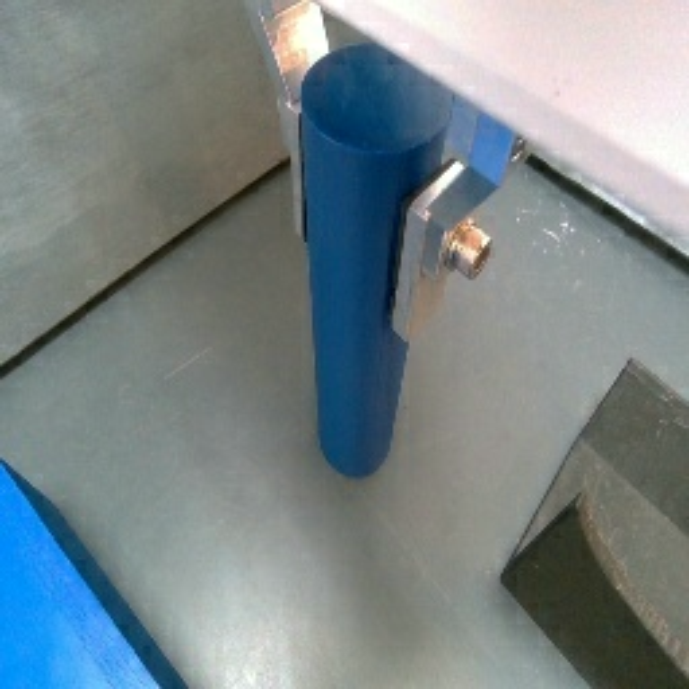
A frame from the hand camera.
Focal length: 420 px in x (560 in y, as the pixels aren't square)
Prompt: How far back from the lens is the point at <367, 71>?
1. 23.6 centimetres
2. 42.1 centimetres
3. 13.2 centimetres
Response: 3

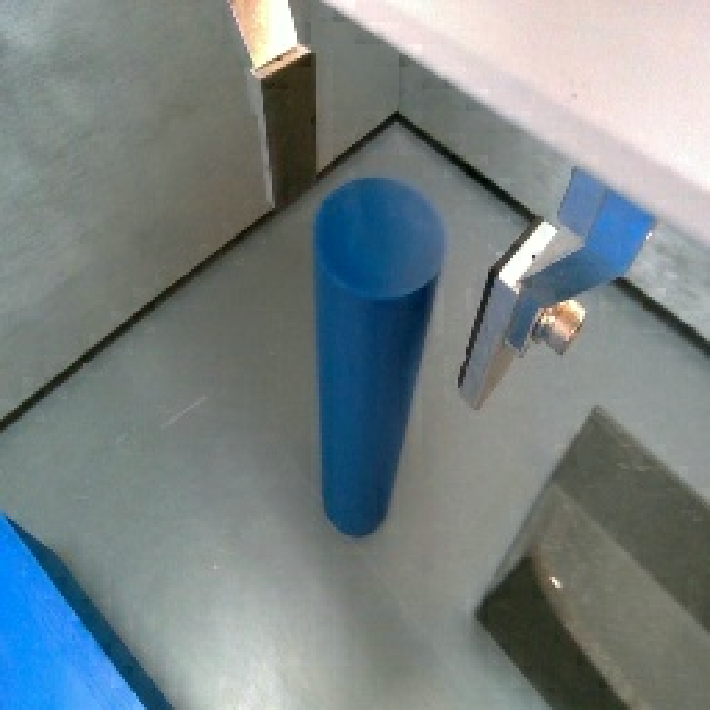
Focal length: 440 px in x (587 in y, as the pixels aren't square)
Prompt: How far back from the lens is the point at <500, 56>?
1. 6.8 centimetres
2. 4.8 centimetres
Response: 1

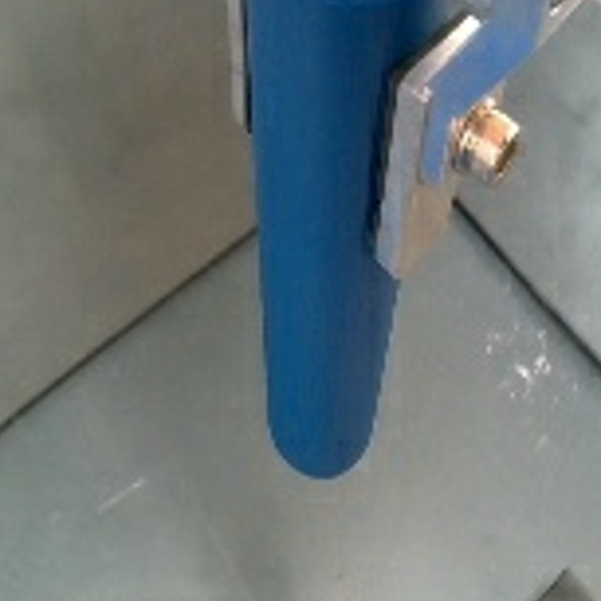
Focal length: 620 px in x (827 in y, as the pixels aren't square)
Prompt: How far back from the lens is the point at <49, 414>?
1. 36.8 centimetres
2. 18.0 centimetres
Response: 1

